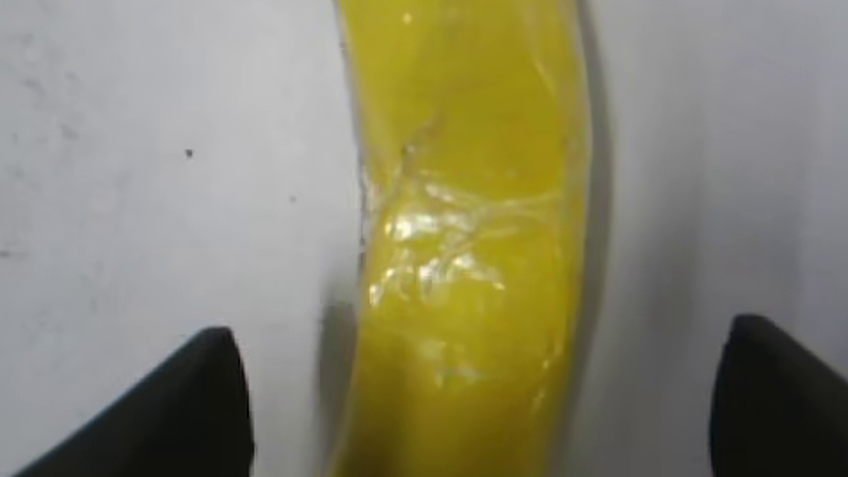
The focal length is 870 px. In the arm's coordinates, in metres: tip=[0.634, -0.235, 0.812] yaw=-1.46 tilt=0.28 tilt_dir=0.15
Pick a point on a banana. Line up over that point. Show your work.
Banana: pixel (464, 264)
Where the gripper would land: (486, 398)
Gap right in the picture ≈ -0.003 m
Gap up in the picture ≈ 0.020 m
Picture right, in the arm's axes = (cos(yaw), sin(yaw)) = (cos(-1.46), sin(-1.46)) = (0.111, -0.994)
Picture up, in the arm's axes = (-sin(yaw), cos(yaw)) = (0.994, 0.111)
Move = gap right · picture right + gap up · picture up = -0.003 · (0.111, -0.994) + 0.020 · (0.994, 0.111) = (0.020, 0.005) m
Target = tip + move = (0.634, -0.235) + (0.020, 0.005) = (0.654, -0.230) m
Length of the move = √(0.020² + 0.005²) = 0.021 m
Lined up before moving (within 0.02 m)? 0.021 ≥ 0.02, so no
